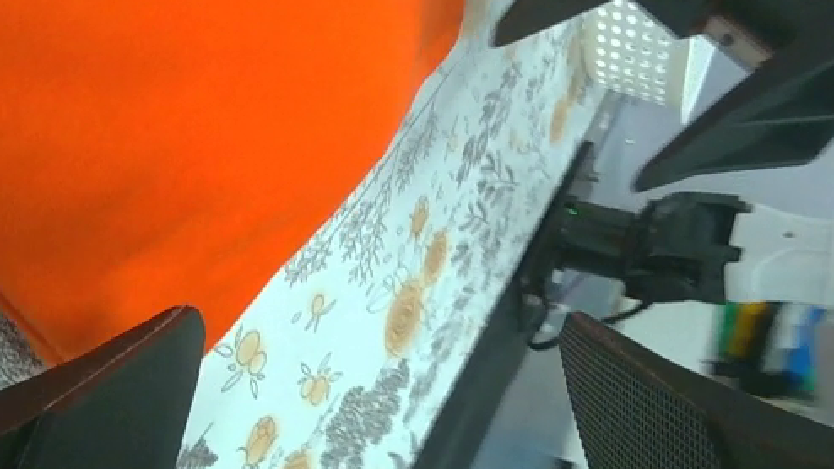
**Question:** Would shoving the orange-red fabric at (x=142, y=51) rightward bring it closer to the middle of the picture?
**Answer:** Yes

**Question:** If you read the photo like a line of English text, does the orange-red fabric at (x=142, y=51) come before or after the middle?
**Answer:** Before

